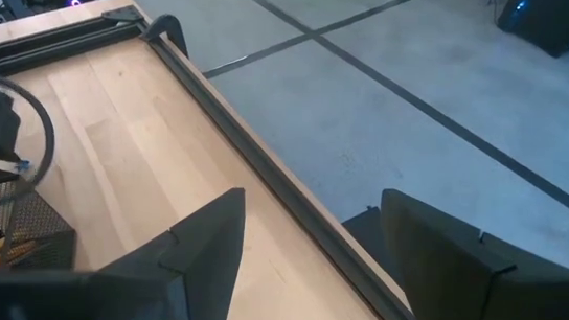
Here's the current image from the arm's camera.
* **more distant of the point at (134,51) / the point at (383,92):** the point at (383,92)
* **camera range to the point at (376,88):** 1.86 metres
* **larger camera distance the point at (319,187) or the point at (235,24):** the point at (235,24)
